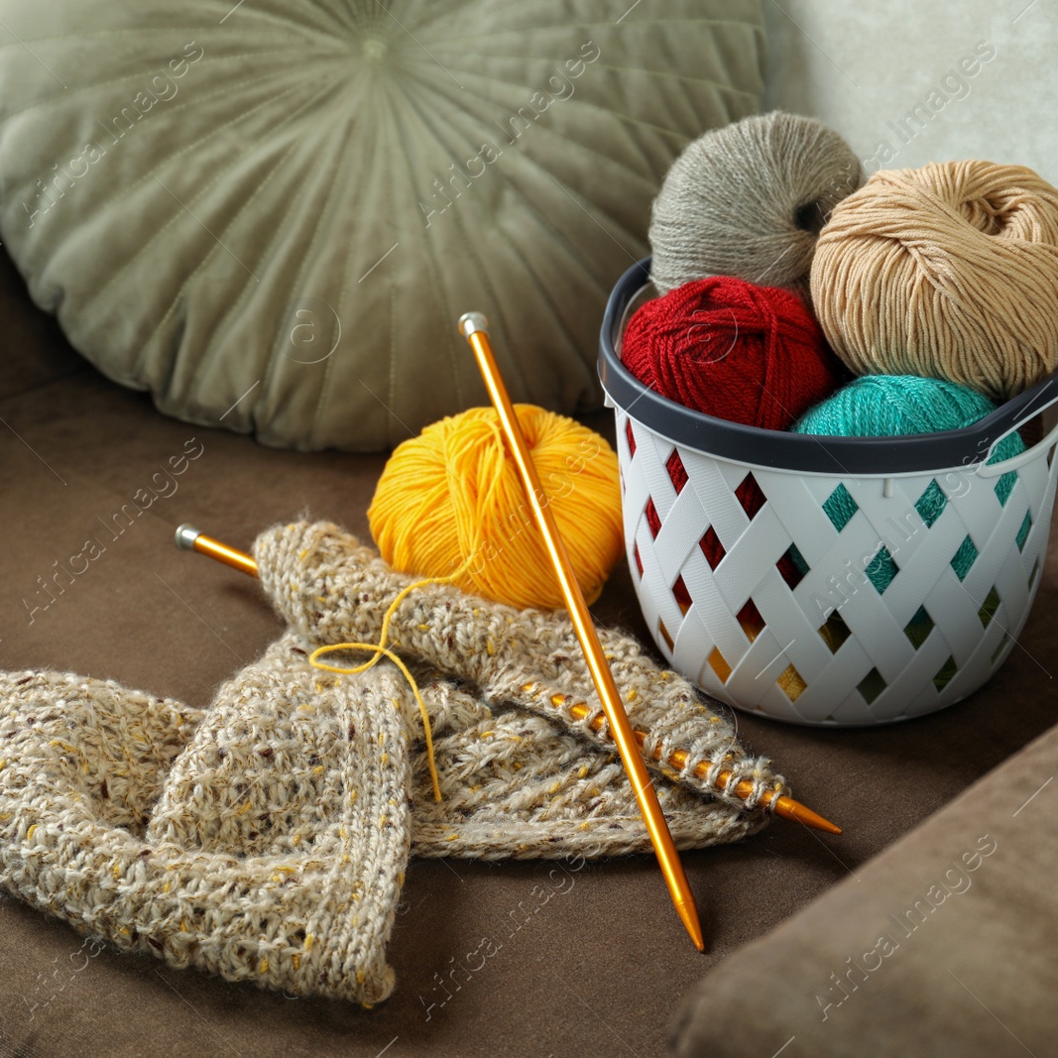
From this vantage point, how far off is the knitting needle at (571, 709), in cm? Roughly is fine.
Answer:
About 69 centimetres from the camera.
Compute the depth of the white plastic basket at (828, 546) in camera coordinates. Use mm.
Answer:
That's 661 millimetres.
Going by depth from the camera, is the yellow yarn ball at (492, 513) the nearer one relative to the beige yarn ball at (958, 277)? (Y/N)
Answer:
N
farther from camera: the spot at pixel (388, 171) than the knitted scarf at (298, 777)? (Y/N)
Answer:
Y
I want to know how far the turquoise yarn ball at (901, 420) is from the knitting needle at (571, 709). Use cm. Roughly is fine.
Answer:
I'd say 17 centimetres.
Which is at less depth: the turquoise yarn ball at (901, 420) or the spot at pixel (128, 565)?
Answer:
The turquoise yarn ball at (901, 420) is closer to the camera.
